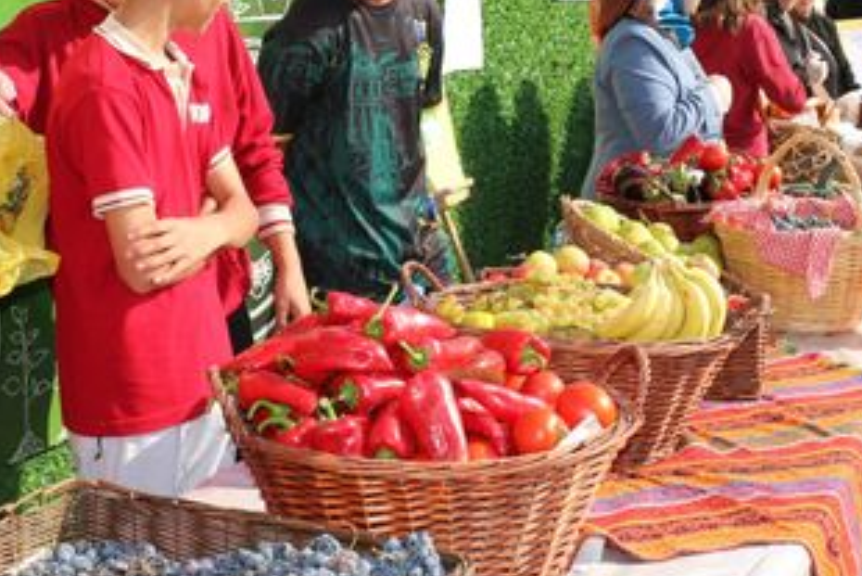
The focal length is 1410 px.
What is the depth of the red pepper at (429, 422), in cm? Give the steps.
Endpoints: (425, 370), (451, 463)
Actual size ~ 14.3 cm
Apparent size = sqrt((451 - 425)**2 + (463 - 370)**2) = 97 px
Distance = focal length * actual size / apparent size = 1410 * 14.3 / 97 = 207.9 cm
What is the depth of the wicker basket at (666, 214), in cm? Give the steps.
Endpoints: (599, 201), (712, 208)
Actual size ~ 32.3 cm
Apparent size = sqrt((712 - 599)**2 + (208 - 201)**2) = 113 px
Distance = focal length * actual size / apparent size = 1410 * 32.3 / 113 = 403.0 cm
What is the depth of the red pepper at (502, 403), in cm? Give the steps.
Endpoints: (454, 381), (545, 413)
Actual size ~ 14.9 cm
Apparent size = sqrt((545 - 454)**2 + (413 - 381)**2) = 96 px
Distance = focal length * actual size / apparent size = 1410 * 14.9 / 96 = 218.8 cm
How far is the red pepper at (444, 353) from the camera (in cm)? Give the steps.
Endpoints: (395, 355), (483, 350)
Actual size ~ 14.7 cm
Apparent size = sqrt((483 - 395)**2 + (355 - 350)**2) = 88 px
Distance = focal length * actual size / apparent size = 1410 * 14.7 / 88 = 235.5 cm
